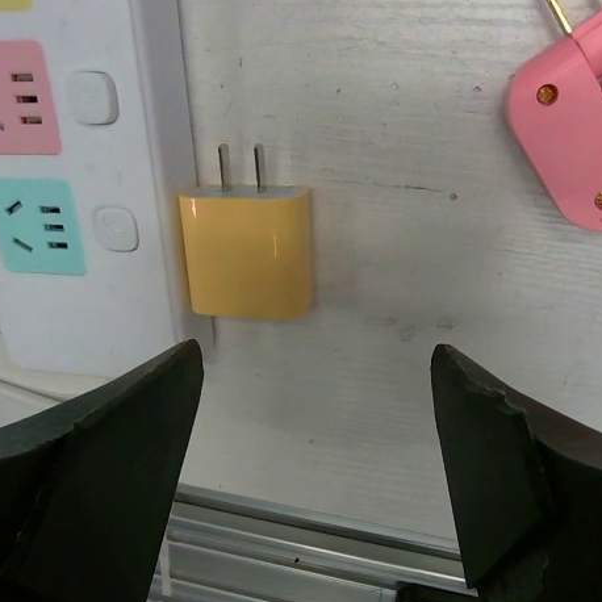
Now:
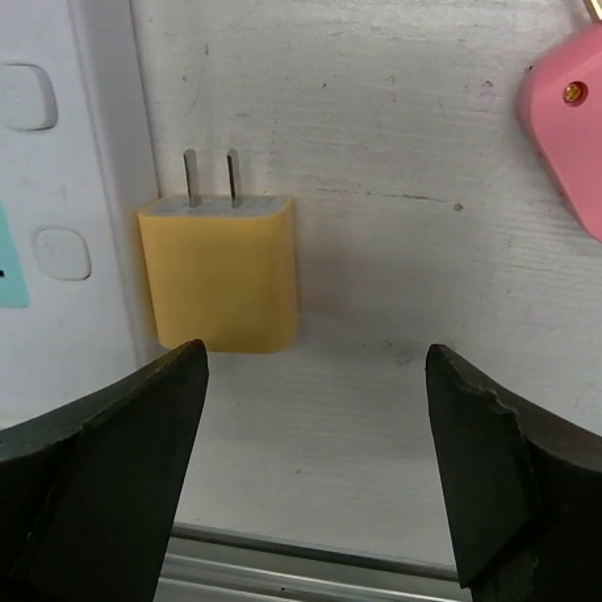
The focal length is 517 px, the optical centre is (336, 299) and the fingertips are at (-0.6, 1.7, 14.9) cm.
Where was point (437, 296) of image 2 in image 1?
[435, 277]
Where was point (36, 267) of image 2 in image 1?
[94, 240]
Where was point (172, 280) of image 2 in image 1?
[206, 255]
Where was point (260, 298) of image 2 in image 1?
[278, 271]
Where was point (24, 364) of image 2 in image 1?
[79, 326]
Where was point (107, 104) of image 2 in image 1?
[158, 105]
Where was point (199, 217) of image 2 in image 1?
[229, 199]
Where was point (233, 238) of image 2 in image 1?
[257, 217]
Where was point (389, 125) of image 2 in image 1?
[393, 125]
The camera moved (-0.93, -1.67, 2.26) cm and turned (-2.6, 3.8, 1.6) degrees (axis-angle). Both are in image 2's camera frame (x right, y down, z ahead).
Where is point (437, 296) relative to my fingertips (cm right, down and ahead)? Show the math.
In image 1: (435, 277)
Lens distortion: small
Without the rotation = (435, 277) rotated by (2.6, -3.8, -1.6) degrees = (399, 252)
Parallax in y = 252 − 296 = -44 px
Pixels from centre = 252 − 299 = -47 px
Depth = (focal length × move down − pixels from centre × move ahead) ÷ parallax = (517 × (-1.67) − (-47) × 2.26) ÷ (-44) = (-863.39 − (-106.22)) ÷ (-44) = -757.17 ÷ (-44) = 17.2 cm
Right of the camera = (x − centre x) × depth ÷ focal length = (437 − 336) × 17.2 ÷ 517 = 3.4 cm
Down from the camera = (y − centre y) × depth ÷ focal length = (296 − 299) × 17.2 ÷ 517 = -0.1 cm
From the fingertips = (right, down, depth) − fingertips = (3.4, -0.1, 17.2) − (-0.6, 1.7, 14.9) = (4.0, -1.8, 2.3) cm
Is that point where the fingertips would close? no
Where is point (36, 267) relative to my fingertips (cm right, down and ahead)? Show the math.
In image 1: (94, 240)
Lens distortion: small
Without the rotation = (94, 240) rotated by (2.6, -3.8, -1.6) degrees = (47, 221)
Parallax in y = 221 − 267 = -46 px
Pixels from centre = 221 − 299 = -78 px
Depth = (focal length × move down − pixels from centre × move ahead) ÷ parallax = (517 × (-1.67) − (-78) × 2.26) ÷ (-46) = (-863.39 − (-176.28)) ÷ (-46) = -687.11 ÷ (-46) = 14.9 cm
Right of the camera ≈ -8.8 cm
Down from the camera ≈ -0.9 cm
From the fingertips = (right, down, depth) − fingertips = (-8.8, -0.9, 14.9) − (-0.6, 1.7, 14.9) = (-8.2, -2.6, 0.0) cm
Is that point where the fingertips would close? no
